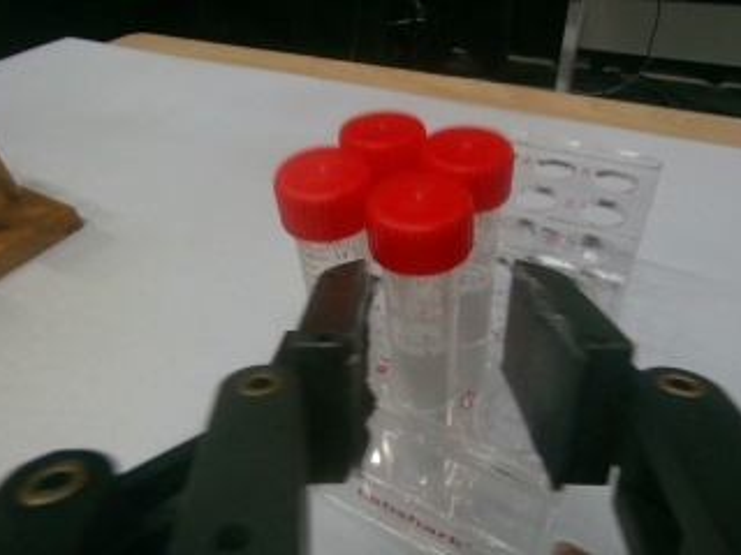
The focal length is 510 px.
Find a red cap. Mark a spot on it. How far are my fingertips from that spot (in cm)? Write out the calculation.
Where the fingertips would meet: at (427, 306), depth ≈ 11.2 cm
Red cap: at (323, 179), depth ≈ 10.1 cm
Ahead = object depth - fingertip depth = 10.1 - 11.2 = -1.1 cm
Right of the fingertips ≈ -2.2 cm
Down from the fingertips ≈ -2.6 cm
Distance = sqrt(ahead^2 + right^2 + down^2) = sqrt((-1.1)^2 + (-2.2)^2 + (-2.6)^2) = 3.6 cm
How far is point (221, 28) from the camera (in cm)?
159.7
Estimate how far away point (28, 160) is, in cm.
39.3
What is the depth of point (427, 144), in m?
0.11
